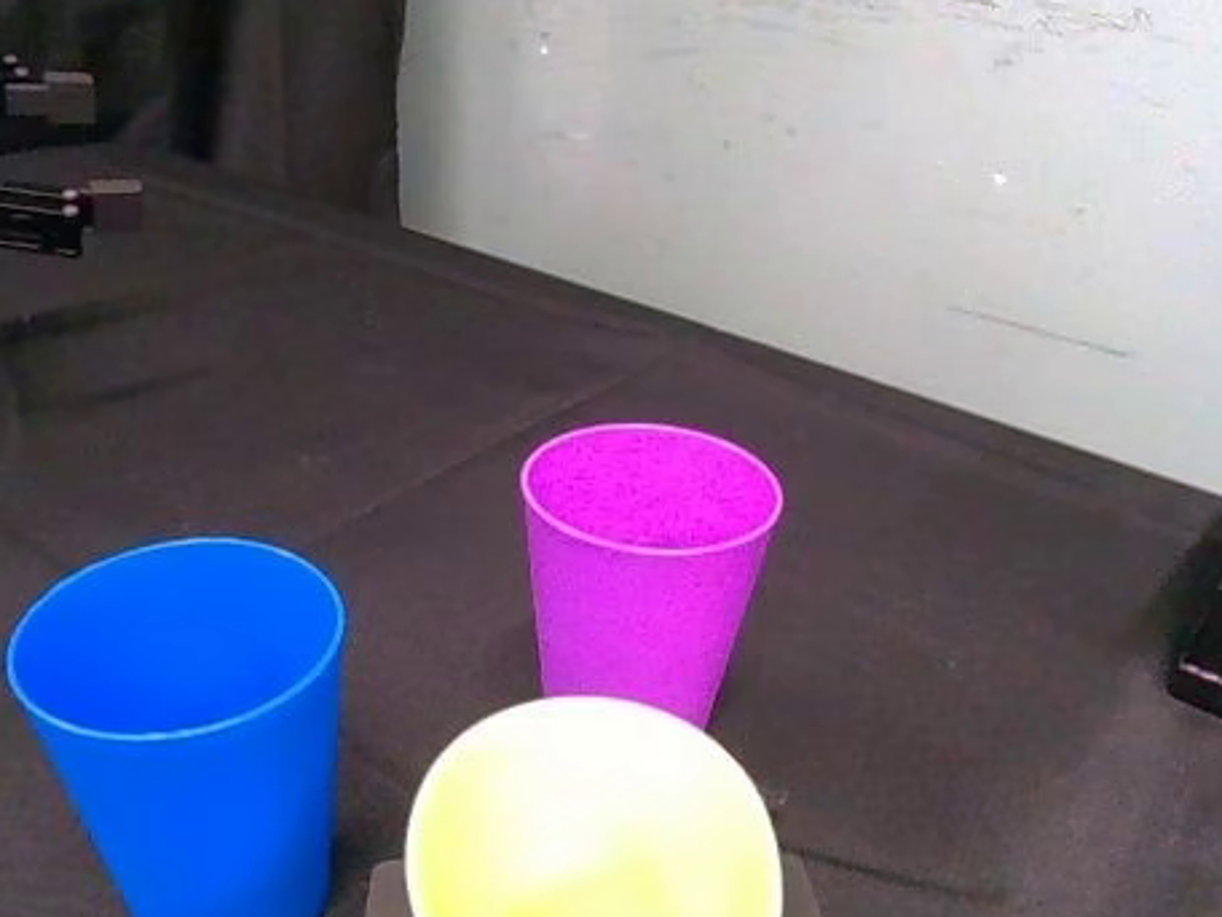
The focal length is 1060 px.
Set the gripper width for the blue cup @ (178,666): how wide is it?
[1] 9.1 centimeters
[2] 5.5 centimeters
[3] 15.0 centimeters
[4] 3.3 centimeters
[2]
